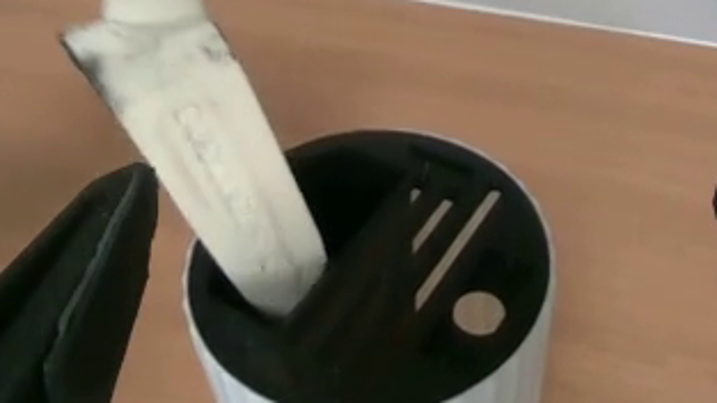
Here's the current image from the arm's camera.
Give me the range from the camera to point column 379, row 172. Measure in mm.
It's 337 mm away.
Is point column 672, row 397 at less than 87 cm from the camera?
yes
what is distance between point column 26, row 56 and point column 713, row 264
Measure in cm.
Close to 71.3 cm.
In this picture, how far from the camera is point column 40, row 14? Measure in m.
Close to 0.872 m.
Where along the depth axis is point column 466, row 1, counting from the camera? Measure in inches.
That's 29.1 in.
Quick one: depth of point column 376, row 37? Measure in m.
Roughly 0.746 m.
